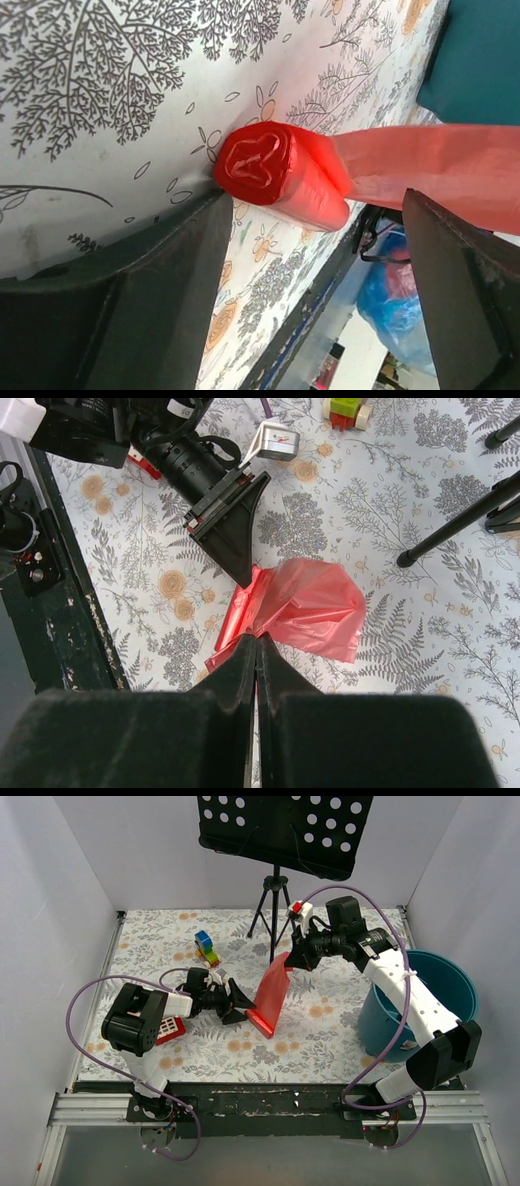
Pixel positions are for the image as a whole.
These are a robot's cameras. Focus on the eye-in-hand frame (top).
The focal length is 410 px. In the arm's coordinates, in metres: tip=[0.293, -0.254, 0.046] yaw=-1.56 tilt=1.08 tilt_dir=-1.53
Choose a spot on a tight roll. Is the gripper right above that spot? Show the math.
Tight roll: at (273, 171)
Going straight down, the gripper lands at: (307, 194)
Gap right in the image ≈ -0.010 m
Gap up in the image ≈ 0.022 m
Image right, in the arm's axes = (cos(yaw), sin(yaw)) = (cos(-1.56), sin(-1.56)) = (0.011, -1.000)
Image up, in the arm's axes = (-sin(yaw), cos(yaw)) = (1.000, 0.011)
Move = gap right × image right + gap up × image up = -0.010 × (0.011, -1.000) + 0.022 × (1.000, 0.011) = (0.022, 0.010) m
Goal = tip + move = (0.293, -0.254) + (0.022, 0.010) = (0.315, -0.244) m
Length of the move = √(0.022² + 0.010²) = 0.024 m
Lined up (within 0.02 m)? 0.024 ≥ 0.02, so no
